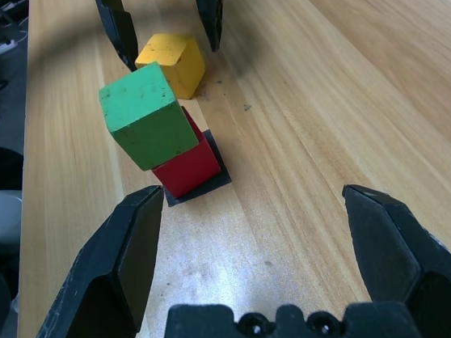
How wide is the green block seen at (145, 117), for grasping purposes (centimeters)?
4.1 cm
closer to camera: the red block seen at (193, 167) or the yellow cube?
the red block
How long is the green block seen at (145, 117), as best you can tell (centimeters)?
5.7 cm
